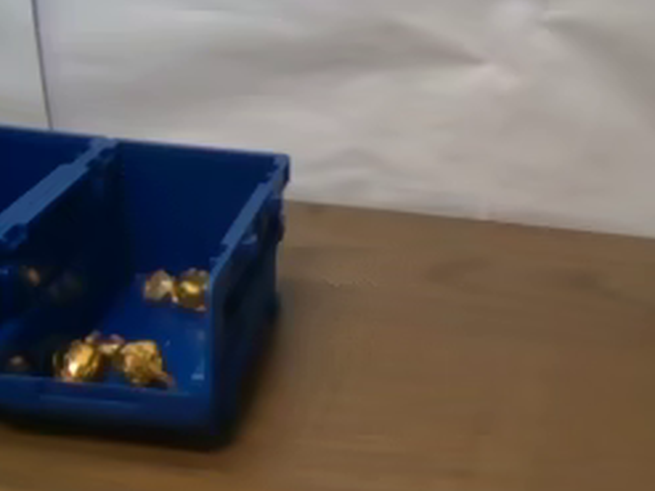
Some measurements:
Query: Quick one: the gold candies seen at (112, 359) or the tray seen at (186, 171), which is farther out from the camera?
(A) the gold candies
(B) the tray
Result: B
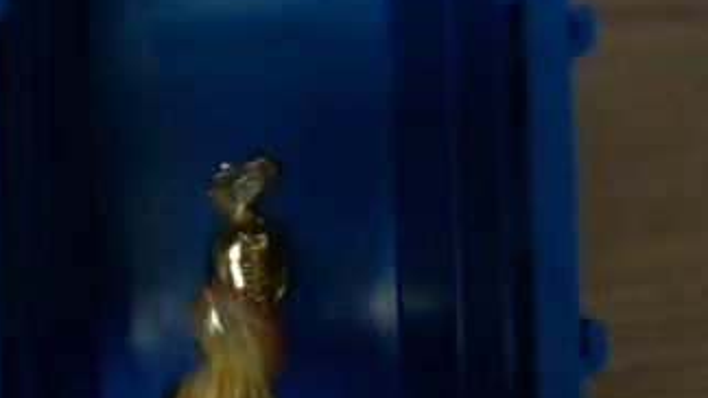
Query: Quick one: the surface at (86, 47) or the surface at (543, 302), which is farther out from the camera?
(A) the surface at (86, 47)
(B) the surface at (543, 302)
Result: A
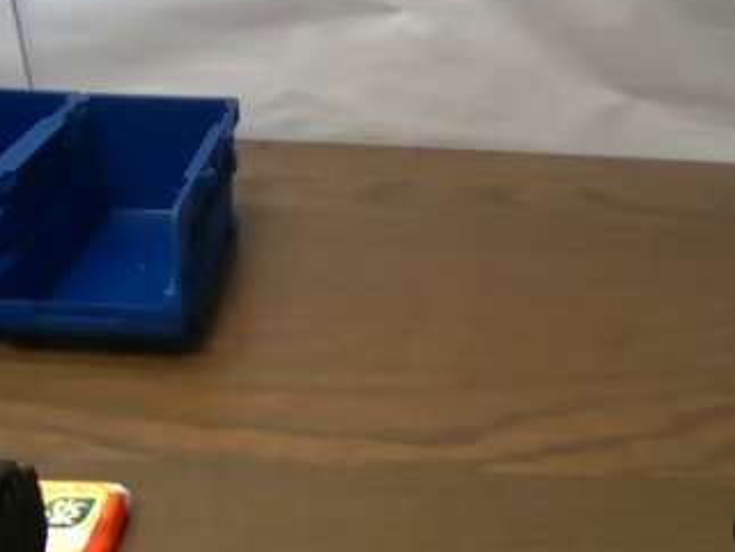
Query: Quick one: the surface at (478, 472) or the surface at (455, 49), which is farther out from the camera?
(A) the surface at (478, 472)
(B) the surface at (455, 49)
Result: B
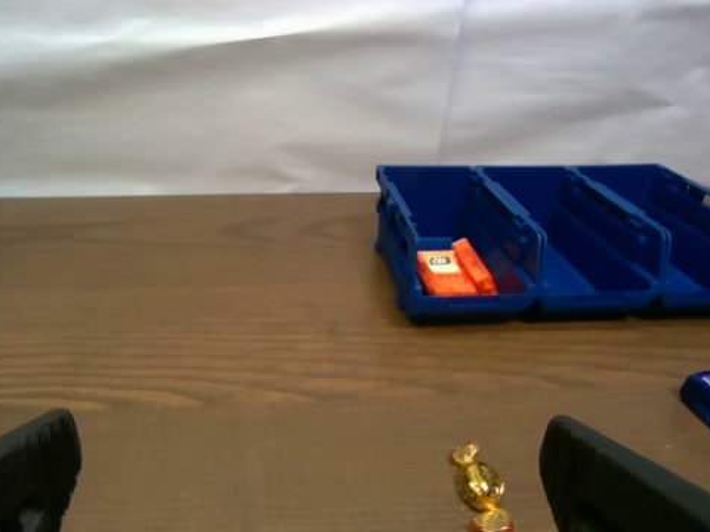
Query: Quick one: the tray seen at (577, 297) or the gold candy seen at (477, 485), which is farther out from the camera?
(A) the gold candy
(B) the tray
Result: B
